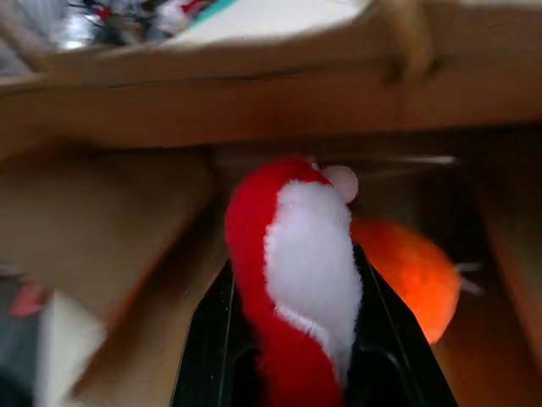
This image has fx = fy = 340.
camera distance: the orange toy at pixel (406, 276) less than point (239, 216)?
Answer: no
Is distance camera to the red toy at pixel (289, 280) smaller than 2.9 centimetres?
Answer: no
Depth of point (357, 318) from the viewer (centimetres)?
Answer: 6.1 centimetres
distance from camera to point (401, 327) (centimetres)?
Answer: 6.1 centimetres
